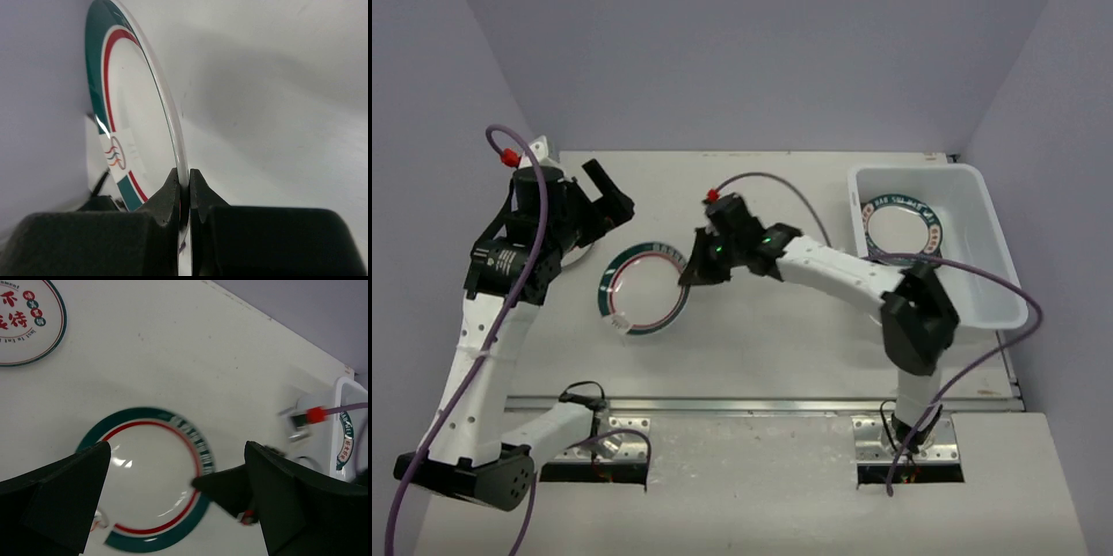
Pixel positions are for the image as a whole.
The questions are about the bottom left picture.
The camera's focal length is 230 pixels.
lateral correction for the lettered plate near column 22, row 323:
left
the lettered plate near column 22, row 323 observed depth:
15.5 inches
